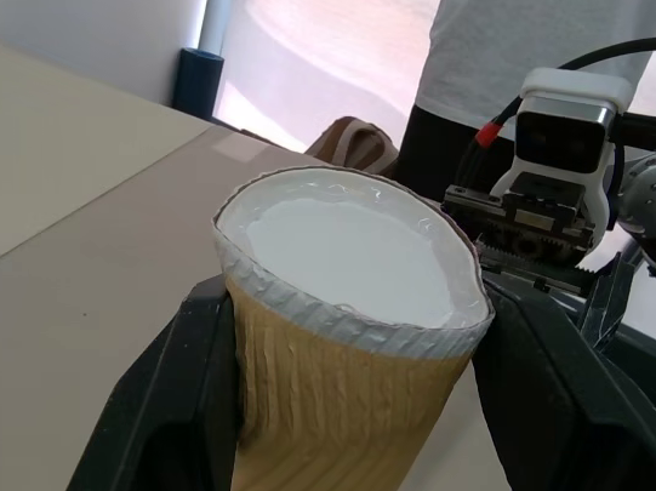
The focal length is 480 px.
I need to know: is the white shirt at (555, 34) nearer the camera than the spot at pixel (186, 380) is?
no

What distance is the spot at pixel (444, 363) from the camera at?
7.4 cm from the camera.

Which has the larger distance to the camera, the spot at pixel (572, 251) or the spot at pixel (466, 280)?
The spot at pixel (572, 251) is farther.

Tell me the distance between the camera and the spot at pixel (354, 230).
Maybe 9.4 cm.

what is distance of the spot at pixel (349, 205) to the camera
Looks like 10.3 cm.

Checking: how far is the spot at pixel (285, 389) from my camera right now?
Close to 7.2 cm.

